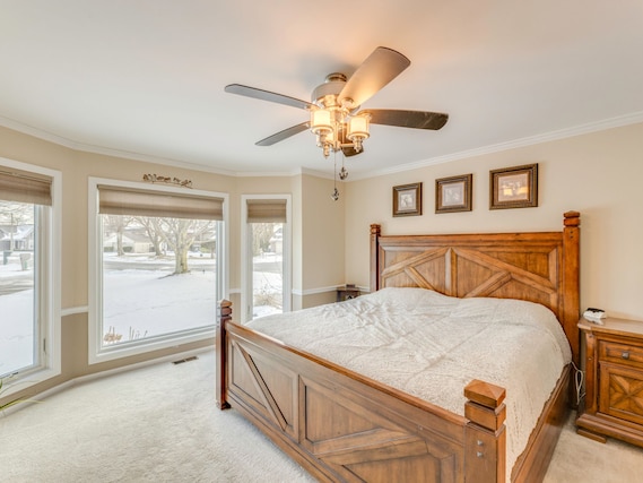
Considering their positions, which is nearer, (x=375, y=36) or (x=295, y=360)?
(x=375, y=36)

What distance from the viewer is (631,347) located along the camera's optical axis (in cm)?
225

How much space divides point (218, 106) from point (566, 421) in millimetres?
3837

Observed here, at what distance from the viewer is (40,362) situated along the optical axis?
295 cm

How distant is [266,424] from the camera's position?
2.28 m

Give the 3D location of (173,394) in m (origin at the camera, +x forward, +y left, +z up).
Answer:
(2.98, 1.44, -1.48)

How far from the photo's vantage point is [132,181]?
3532 millimetres

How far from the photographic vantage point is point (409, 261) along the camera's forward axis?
3.88 meters

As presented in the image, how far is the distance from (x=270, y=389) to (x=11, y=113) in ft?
9.79

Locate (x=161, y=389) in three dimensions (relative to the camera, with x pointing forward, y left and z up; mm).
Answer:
(3063, 1603, -1478)

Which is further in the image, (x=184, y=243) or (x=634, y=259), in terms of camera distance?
(x=184, y=243)

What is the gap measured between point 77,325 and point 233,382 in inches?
73.7

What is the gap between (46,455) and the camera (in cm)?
211

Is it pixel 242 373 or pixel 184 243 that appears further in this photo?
pixel 184 243

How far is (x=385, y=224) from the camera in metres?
4.29

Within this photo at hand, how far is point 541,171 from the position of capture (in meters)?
3.03

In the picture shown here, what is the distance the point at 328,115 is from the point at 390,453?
69.2 inches

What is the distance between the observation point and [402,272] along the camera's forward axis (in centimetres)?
396

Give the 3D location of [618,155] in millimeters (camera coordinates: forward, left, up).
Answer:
(2636, -2490, 720)

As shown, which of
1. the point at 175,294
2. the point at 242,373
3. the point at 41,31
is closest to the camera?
the point at 41,31

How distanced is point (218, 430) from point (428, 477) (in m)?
1.71

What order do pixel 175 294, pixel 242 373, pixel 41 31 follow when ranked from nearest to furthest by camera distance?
pixel 41 31 < pixel 242 373 < pixel 175 294

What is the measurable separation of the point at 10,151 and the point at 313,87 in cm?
270
